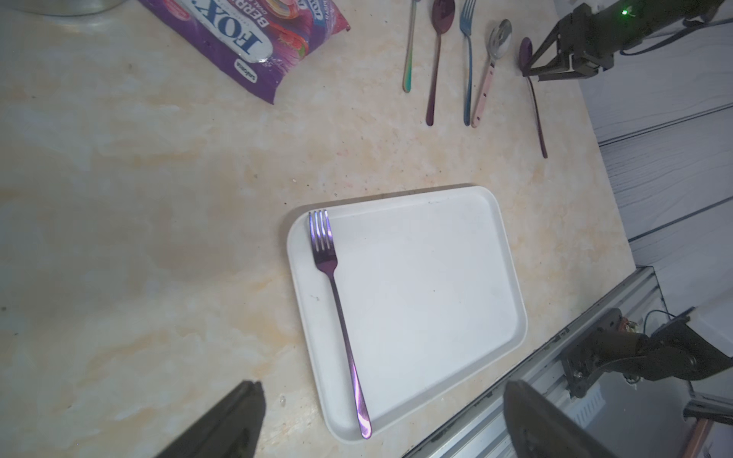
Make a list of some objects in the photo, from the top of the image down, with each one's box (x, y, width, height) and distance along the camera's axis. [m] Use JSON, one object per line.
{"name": "purple snack bag", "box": [140, 0, 210, 103], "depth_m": 0.237}
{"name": "silver spoon", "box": [471, 19, 41, 109], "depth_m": 0.430}
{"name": "white plastic tray", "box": [287, 187, 240, 256], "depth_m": 0.316}
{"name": "purple fork", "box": [309, 210, 63, 229], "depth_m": 0.257}

